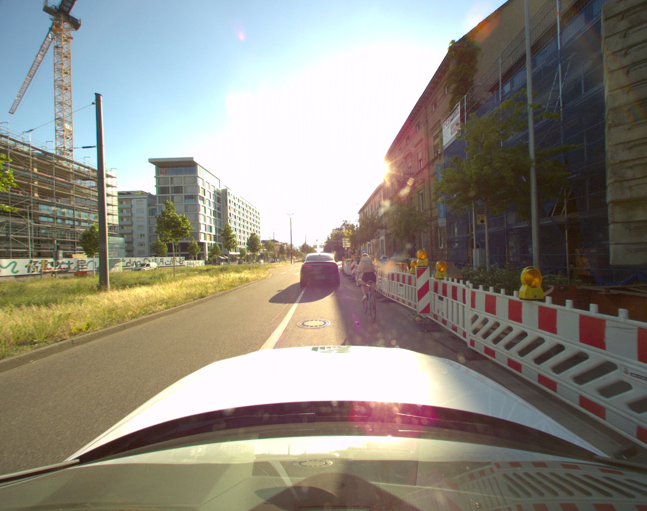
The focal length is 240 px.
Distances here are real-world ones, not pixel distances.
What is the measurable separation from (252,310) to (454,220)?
13.0 m

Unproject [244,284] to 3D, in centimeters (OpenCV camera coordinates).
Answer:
(-430, 156, 1254)

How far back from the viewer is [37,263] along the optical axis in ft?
107

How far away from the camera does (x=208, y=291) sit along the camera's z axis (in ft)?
32.7

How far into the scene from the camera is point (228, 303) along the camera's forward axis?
8.29 m

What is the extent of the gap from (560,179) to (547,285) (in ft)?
19.0

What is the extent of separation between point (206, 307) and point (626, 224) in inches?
369

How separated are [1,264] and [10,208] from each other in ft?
120

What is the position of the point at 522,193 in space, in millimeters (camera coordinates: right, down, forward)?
(6373, -1967, 7941)

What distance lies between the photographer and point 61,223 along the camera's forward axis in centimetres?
4250

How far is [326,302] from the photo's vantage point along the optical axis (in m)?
8.07

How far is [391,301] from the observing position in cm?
804

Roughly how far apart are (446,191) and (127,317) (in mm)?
10941

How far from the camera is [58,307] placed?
270 inches

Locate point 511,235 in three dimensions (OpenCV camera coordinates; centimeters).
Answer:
(779, -79, 1032)

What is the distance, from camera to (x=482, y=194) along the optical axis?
8.29m

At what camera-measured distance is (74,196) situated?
44.1m

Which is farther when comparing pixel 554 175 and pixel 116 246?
pixel 116 246

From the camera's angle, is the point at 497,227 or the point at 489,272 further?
the point at 497,227

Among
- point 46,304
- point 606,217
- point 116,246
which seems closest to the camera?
point 606,217

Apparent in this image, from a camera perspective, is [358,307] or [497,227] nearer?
[358,307]

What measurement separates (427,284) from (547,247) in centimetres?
815

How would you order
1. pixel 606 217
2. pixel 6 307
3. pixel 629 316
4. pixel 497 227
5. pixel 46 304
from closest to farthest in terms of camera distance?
pixel 629 316, pixel 606 217, pixel 6 307, pixel 46 304, pixel 497 227
